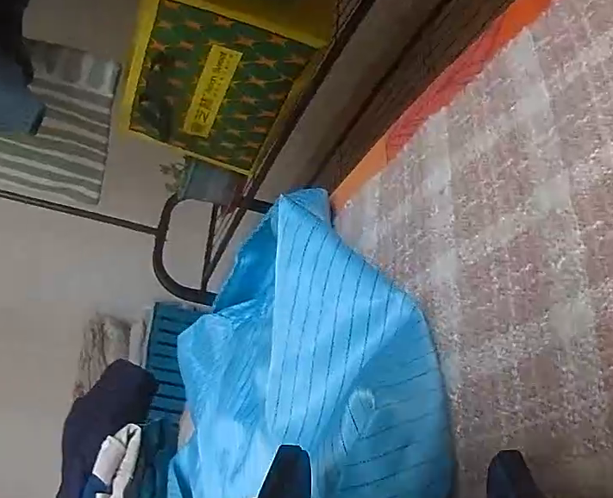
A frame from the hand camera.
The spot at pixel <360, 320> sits 17 centimeters from the camera.
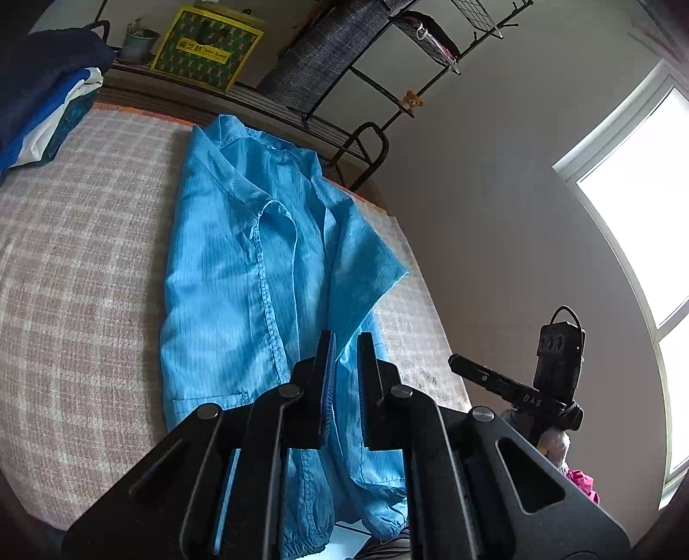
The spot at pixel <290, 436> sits 6 centimeters from the camera.
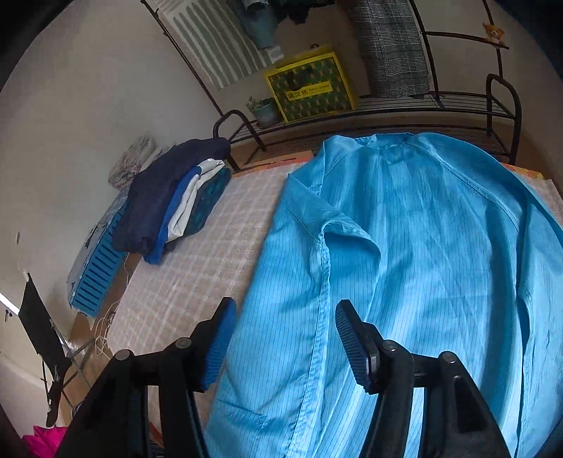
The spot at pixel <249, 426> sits 19 centimeters from the camera.
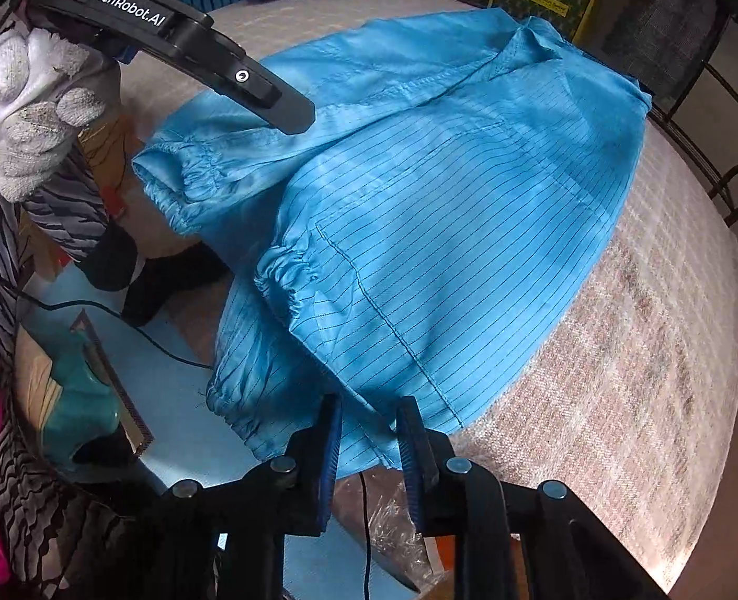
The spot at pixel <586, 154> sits 20 centimeters from the camera.
